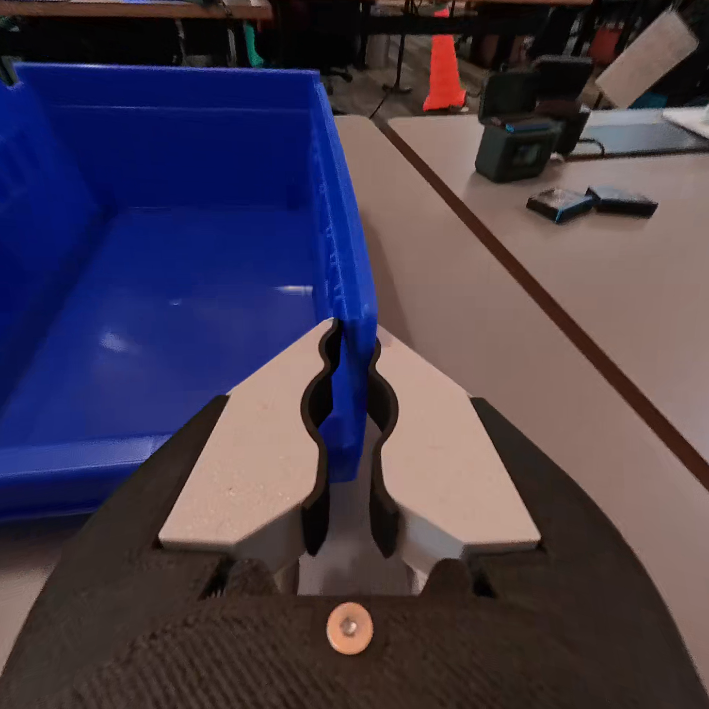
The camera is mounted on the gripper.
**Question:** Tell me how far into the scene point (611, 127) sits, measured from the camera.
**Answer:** 59.3 cm.

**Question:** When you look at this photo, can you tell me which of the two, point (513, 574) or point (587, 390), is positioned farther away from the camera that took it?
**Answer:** Point (587, 390).

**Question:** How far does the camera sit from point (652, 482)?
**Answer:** 19.8 cm.

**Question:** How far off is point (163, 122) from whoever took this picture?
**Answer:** 30.0 cm.

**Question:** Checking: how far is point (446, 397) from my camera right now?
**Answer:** 9.4 cm.

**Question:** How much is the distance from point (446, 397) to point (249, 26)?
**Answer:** 208.4 cm.

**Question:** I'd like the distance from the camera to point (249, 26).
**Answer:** 160.9 cm.

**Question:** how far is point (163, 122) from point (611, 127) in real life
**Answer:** 62.7 cm.

